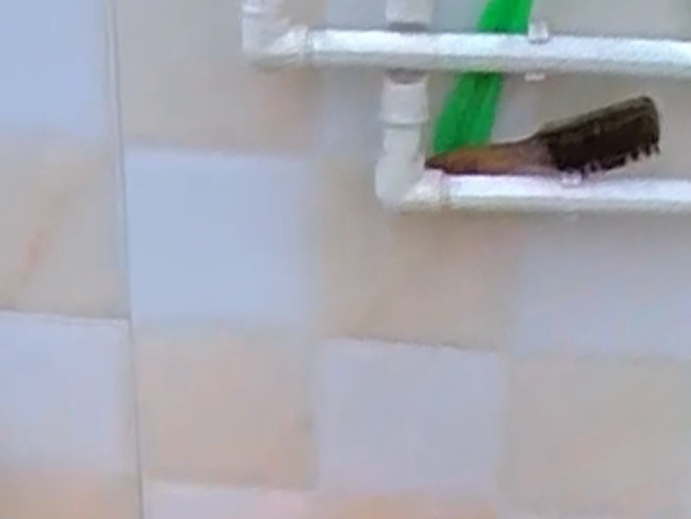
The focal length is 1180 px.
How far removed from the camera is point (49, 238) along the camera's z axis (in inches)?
38.00

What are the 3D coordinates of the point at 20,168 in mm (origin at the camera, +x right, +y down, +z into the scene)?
(-253, -71, 915)

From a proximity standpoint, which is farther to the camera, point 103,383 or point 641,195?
point 103,383

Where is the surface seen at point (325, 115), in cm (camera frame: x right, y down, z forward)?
(-1.4, -9.6, 78.7)

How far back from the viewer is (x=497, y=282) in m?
0.844

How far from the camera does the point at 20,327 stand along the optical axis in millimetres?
898

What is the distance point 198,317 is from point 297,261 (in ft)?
0.306

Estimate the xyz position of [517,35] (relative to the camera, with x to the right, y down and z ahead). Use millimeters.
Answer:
(110, -143, 747)

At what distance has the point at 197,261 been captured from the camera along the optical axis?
2.759 feet

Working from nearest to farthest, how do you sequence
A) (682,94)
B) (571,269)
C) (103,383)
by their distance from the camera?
(682,94)
(571,269)
(103,383)

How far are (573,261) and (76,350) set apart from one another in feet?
1.236

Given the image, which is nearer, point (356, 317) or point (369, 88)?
point (369, 88)

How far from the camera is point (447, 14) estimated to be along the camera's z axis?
2.488ft

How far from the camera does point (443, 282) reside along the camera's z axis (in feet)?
2.767

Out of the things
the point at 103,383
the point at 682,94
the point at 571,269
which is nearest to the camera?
the point at 682,94

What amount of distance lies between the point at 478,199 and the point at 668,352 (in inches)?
7.43

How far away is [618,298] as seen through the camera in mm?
839

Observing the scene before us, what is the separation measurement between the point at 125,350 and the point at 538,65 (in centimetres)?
37.7

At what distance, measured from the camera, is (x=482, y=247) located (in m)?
0.819

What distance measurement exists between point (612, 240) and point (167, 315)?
32.3 centimetres

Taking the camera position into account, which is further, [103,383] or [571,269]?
[103,383]

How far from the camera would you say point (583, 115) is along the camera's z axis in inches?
29.69

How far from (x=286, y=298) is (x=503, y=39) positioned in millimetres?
244
